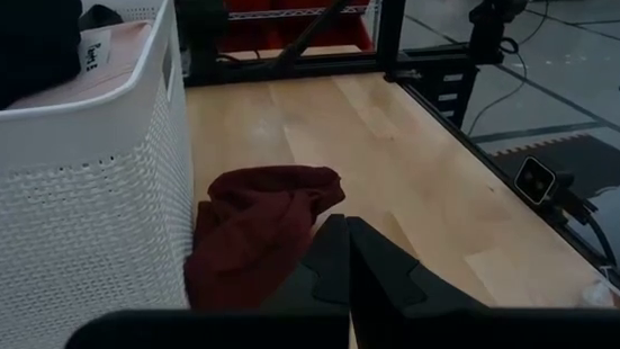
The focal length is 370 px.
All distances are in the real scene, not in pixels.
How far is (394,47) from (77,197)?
0.710 m

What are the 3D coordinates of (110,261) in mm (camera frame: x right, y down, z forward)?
(-100, 44, 184)

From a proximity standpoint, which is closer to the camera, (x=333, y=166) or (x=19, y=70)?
(x=19, y=70)

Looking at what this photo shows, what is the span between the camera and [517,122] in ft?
7.963

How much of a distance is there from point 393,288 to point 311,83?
679 millimetres

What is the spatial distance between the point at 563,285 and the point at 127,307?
36.3cm

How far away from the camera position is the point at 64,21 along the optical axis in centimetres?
22.3

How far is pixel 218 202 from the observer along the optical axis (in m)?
0.354

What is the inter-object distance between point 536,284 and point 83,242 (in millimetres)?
363

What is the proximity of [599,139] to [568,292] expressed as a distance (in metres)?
2.497

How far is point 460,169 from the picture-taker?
0.483 m

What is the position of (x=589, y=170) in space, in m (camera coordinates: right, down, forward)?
(1.519, -0.021, 1.939)

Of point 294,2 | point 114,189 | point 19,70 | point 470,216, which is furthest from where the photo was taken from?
point 294,2

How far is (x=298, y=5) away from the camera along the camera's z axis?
6.722 feet

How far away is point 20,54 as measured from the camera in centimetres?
20.3

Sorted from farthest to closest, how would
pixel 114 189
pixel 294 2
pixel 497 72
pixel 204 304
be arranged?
pixel 497 72
pixel 294 2
pixel 204 304
pixel 114 189

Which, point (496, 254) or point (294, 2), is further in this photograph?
point (294, 2)

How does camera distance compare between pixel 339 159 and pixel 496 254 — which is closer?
pixel 496 254

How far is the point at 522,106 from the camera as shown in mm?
2618

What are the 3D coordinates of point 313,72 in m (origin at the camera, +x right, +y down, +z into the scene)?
(0.007, -0.207, 0.740)

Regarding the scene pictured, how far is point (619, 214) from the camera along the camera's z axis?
383 millimetres

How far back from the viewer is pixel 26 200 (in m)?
0.149

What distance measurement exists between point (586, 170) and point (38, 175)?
2.413 m
